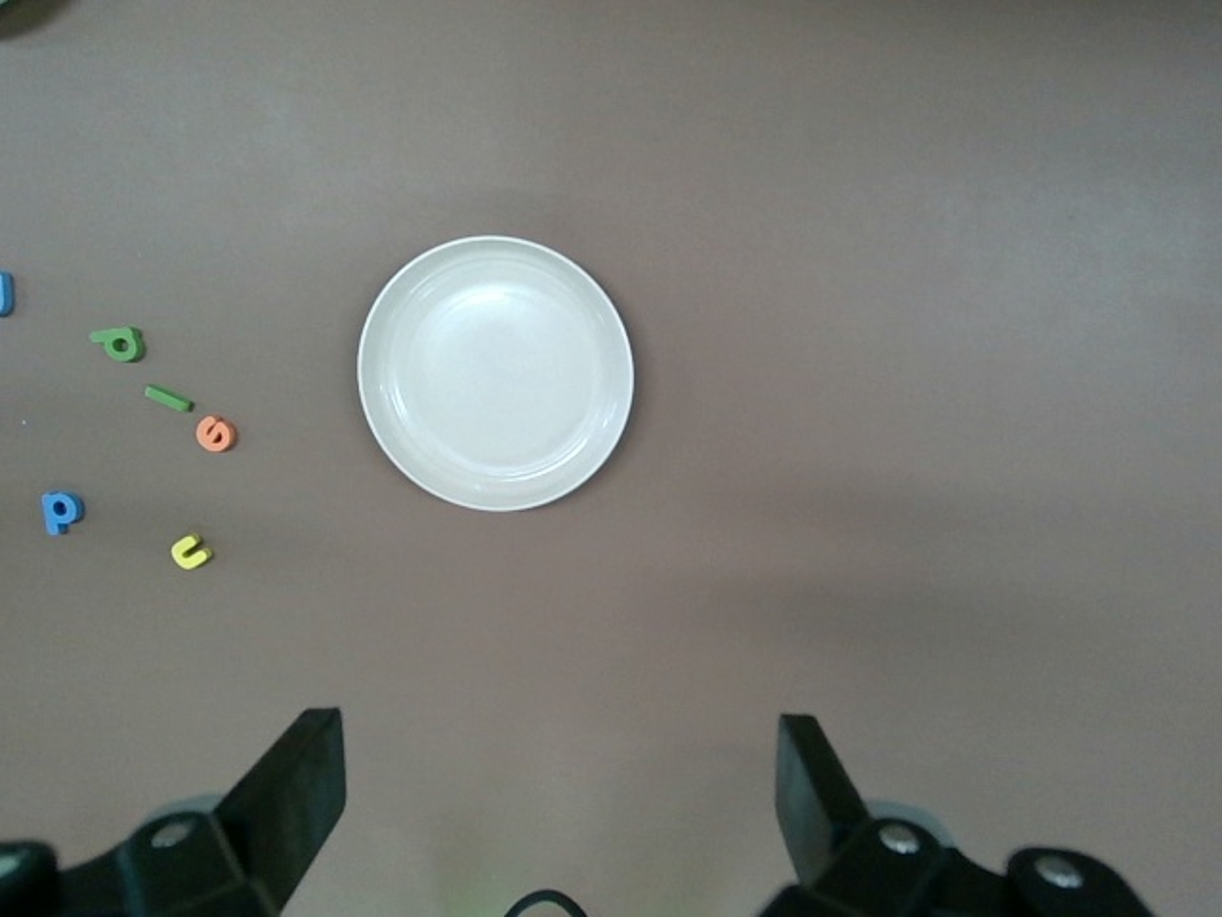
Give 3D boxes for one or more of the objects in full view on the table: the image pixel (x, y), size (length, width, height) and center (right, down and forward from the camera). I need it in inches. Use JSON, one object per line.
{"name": "white plate", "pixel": [495, 373], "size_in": [7.7, 7.6, 0.6], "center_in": [-3.4, -2.4, 21.7]}

